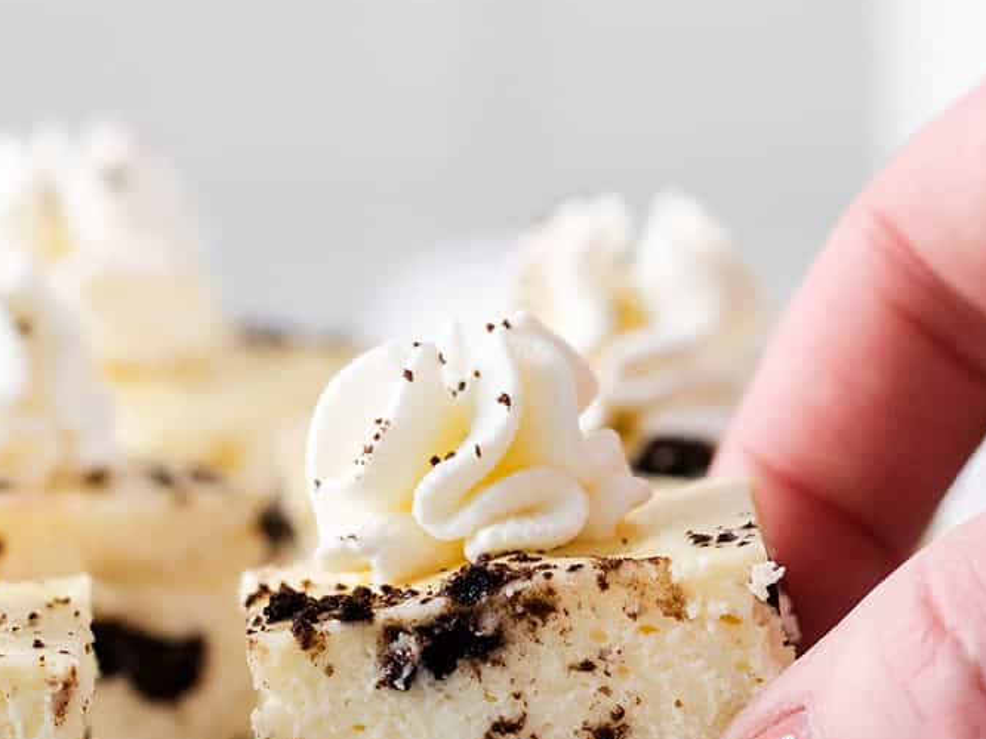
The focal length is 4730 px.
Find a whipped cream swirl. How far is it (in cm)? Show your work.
Pixel: (464, 455)
Opposite edges: (313, 476), (613, 433)
Size in pixels = √((613 - 313)² + (476 - 433)²) = 303 px
True size ≈ 2.5 cm
Distance = focal length · true size / size in pixels = 4730 · 2.5 / 303 = 39.0 cm
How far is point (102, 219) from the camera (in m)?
0.526
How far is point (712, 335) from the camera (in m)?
0.474
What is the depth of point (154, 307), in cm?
52.3
